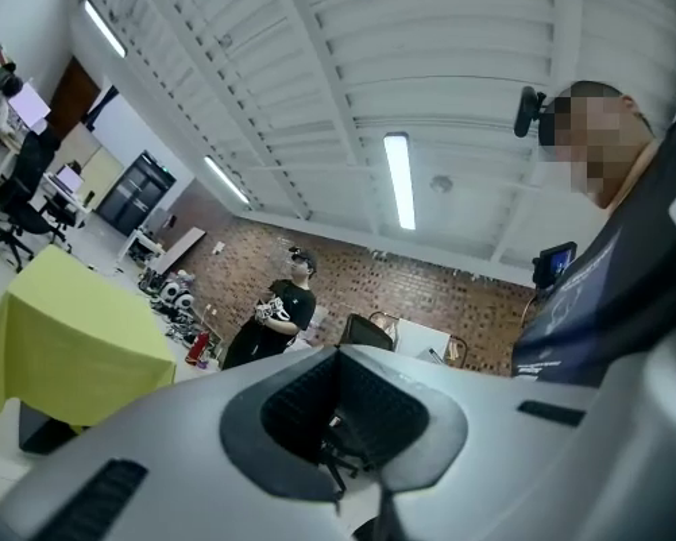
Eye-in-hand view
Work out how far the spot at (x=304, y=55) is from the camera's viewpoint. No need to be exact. 122 cm
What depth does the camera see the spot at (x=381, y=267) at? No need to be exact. 289 cm
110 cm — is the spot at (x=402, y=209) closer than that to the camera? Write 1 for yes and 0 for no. 0
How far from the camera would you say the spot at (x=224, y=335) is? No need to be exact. 323 cm
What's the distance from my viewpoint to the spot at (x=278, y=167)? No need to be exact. 266 cm
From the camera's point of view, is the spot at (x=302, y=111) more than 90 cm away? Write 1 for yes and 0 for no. 1
